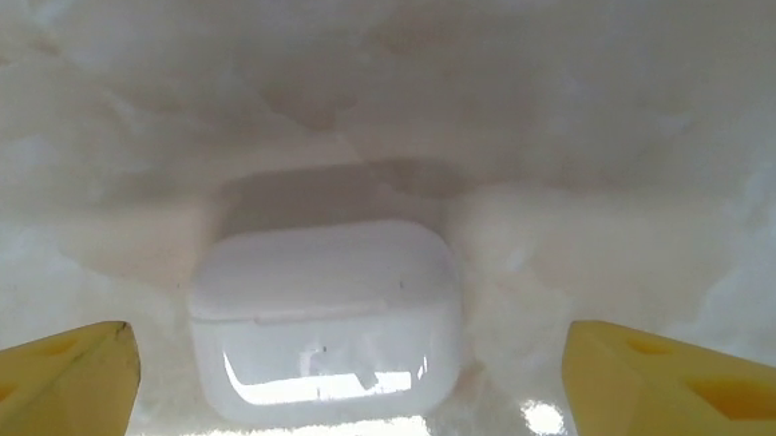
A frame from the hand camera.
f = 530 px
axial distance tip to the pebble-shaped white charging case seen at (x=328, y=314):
1.4 cm
